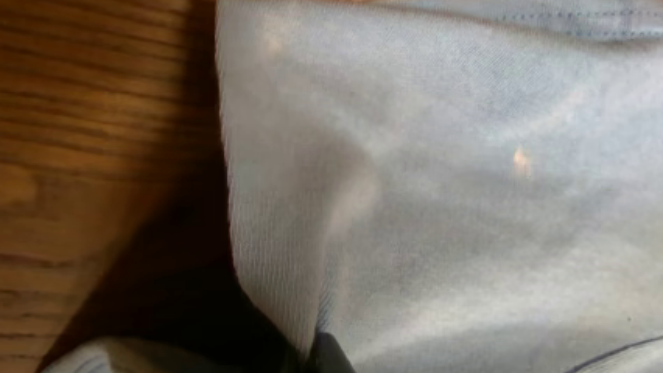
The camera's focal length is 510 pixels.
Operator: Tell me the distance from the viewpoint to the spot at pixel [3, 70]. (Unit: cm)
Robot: 11.7 centimetres
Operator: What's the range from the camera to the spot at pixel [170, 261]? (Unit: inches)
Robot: 5.6 inches
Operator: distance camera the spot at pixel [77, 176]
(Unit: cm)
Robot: 12.8 centimetres
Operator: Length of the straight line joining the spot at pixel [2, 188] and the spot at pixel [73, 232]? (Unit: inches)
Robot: 0.8 inches
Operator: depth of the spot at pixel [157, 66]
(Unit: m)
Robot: 0.127 metres
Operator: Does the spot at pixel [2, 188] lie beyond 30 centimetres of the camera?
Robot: no
